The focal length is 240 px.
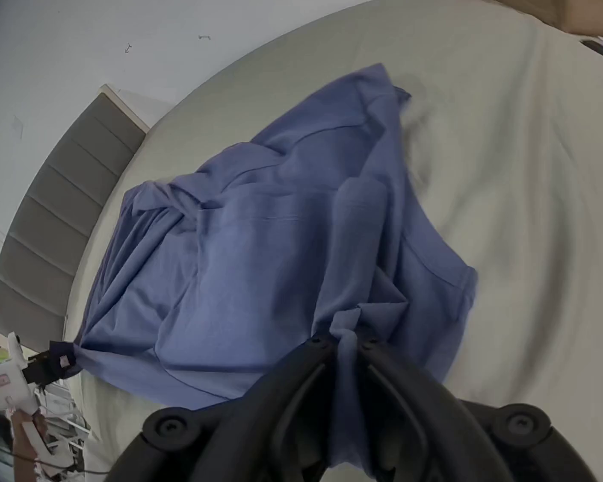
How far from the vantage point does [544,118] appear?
0.111 meters

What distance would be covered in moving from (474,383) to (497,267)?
64mm

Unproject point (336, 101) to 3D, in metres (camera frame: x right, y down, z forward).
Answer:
(0.030, -0.136, 0.211)

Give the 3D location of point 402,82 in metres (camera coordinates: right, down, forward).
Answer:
(0.104, -0.174, 0.212)

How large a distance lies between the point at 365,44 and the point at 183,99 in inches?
36.78

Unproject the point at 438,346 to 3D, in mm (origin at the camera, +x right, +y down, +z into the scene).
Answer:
(68, 56, 103)

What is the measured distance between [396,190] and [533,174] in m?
0.100

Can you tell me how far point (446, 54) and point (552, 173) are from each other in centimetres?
21.7

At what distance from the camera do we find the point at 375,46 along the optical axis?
288 mm

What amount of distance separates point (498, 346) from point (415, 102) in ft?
0.698

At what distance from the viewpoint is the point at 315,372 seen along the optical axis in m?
0.076

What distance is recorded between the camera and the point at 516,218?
4.12 inches

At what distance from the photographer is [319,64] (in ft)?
1.101

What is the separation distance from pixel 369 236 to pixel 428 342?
0.226 ft

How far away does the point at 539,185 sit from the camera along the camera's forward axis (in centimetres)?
10.1

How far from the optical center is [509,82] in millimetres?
140

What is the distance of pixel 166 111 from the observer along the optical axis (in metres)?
1.009

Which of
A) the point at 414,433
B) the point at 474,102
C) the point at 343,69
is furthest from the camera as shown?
the point at 343,69

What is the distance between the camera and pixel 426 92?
7.38 inches

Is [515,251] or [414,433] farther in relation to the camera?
[515,251]

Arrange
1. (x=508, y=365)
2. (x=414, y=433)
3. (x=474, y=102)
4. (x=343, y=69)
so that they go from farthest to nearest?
(x=343, y=69) → (x=474, y=102) → (x=508, y=365) → (x=414, y=433)

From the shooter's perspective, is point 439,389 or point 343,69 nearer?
point 439,389

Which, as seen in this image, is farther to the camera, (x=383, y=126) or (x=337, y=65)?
(x=337, y=65)
